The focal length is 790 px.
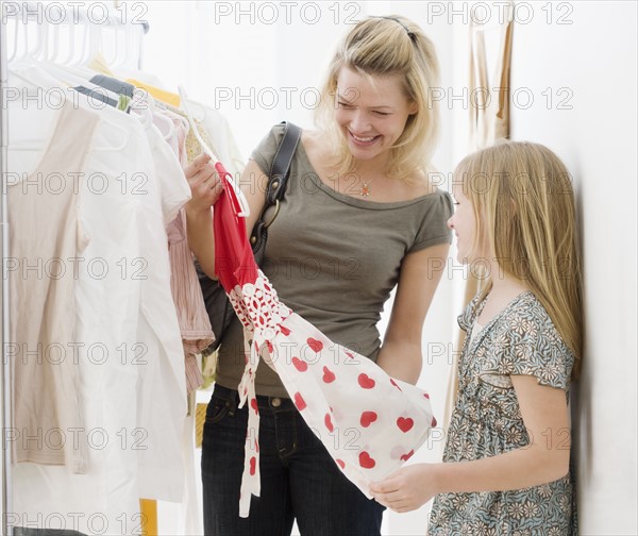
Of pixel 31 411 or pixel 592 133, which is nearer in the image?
pixel 592 133

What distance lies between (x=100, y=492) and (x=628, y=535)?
0.76 metres

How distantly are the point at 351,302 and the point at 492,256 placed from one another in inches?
11.0

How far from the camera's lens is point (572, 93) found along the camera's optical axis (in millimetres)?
1192

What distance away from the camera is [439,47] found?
2500mm

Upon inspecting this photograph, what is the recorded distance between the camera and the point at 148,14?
2.33 meters

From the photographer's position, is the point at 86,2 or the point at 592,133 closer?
the point at 592,133

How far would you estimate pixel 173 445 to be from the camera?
4.34ft

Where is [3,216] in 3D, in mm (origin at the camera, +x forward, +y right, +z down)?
(1208, -479, -78)

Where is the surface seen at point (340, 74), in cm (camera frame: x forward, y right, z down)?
(136, 4, -33)

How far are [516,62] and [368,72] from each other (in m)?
0.52

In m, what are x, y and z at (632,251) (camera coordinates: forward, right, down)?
(0.87, 0.34, -0.02)

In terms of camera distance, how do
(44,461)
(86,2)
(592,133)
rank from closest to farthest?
1. (592,133)
2. (44,461)
3. (86,2)

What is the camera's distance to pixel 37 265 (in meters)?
1.22

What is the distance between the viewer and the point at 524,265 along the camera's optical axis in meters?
1.18

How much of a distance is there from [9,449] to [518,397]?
0.77 metres

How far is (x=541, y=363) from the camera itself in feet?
3.53

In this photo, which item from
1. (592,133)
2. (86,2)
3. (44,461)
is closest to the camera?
(592,133)

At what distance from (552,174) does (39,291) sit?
80 centimetres

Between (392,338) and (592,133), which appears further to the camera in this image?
(392,338)

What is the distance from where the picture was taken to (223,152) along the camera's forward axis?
1.75m

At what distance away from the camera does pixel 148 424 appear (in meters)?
1.29

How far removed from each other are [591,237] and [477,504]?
43 cm
